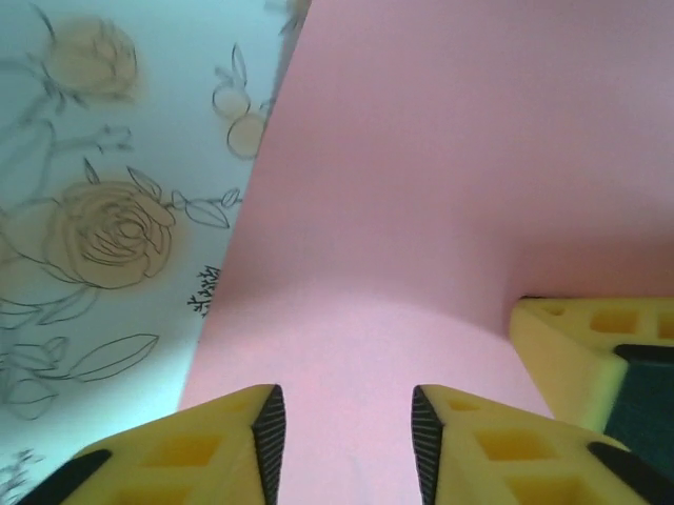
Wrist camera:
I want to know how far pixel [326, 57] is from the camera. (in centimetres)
12.2 centimetres

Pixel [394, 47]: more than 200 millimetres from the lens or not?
Nope

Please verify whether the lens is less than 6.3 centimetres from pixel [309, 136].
Nope

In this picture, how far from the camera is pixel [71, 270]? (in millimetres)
96 millimetres

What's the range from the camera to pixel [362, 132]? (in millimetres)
131 millimetres

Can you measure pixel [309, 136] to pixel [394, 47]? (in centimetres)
4.4 centimetres

